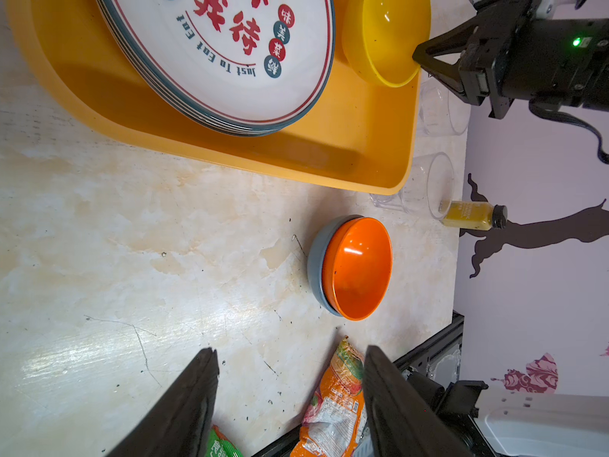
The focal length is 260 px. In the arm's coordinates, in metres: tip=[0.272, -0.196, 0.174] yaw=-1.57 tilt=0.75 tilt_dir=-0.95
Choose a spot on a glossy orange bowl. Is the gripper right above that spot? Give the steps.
Glossy orange bowl: pixel (359, 269)
Spot straight below the gripper: (170, 271)
Error right in the image: about 0.233 m
Error up in the image: about -0.028 m
Image right, in the arm's axes = (cos(yaw), sin(yaw)) = (cos(-1.57), sin(-1.57)) = (0.001, -1.000)
Image up, in the arm's axes = (-sin(yaw), cos(yaw)) = (1.000, 0.001)
Move = error right * image right + error up * image up = 0.233 * (0.001, -1.000) + (-0.028) * (1.000, 0.001) = (-0.028, -0.233) m
New position = tip + move = (0.272, -0.196) + (-0.028, -0.233) = (0.244, -0.429) m
Distance to move = sqrt((-0.028)^2 + (-0.233)^2) = 0.235 m
Lined up (within 0.02 m)? 0.235 >= 0.02, so no
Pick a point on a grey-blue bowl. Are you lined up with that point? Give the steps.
Grey-blue bowl: pixel (315, 257)
Spot straight below the gripper: (170, 271)
Error right in the image: about 0.148 m
Error up in the image: about -0.002 m
Image right, in the arm's axes = (cos(yaw), sin(yaw)) = (cos(-1.57), sin(-1.57)) = (0.001, -1.000)
Image up, in the arm's axes = (-sin(yaw), cos(yaw)) = (1.000, 0.001)
Move = error right * image right + error up * image up = 0.148 * (0.001, -1.000) + (-0.002) * (1.000, 0.001) = (-0.002, -0.148) m
New position = tip + move = (0.272, -0.196) + (-0.002, -0.148) = (0.270, -0.344) m
Distance to move = sqrt((-0.002)^2 + (-0.148)^2) = 0.148 m
Lined up (within 0.02 m)? 0.148 >= 0.02, so no
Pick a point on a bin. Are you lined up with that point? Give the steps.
Bin: pixel (333, 158)
Spot straight below the gripper: (170, 271)
Error right in the image: about 0.200 m
Error up in the image: about 0.110 m
Image right, in the arm's axes = (cos(yaw), sin(yaw)) = (cos(-1.57), sin(-1.57)) = (0.001, -1.000)
Image up, in the arm's axes = (-sin(yaw), cos(yaw)) = (1.000, 0.001)
Move = error right * image right + error up * image up = 0.200 * (0.001, -1.000) + 0.110 * (1.000, 0.001) = (0.110, -0.200) m
New position = tip + move = (0.272, -0.196) + (0.110, -0.200) = (0.382, -0.396) m
Distance to move = sqrt(0.110^2 + (-0.200)^2) = 0.228 m
Lined up (within 0.02 m)? 0.228 >= 0.02, so no
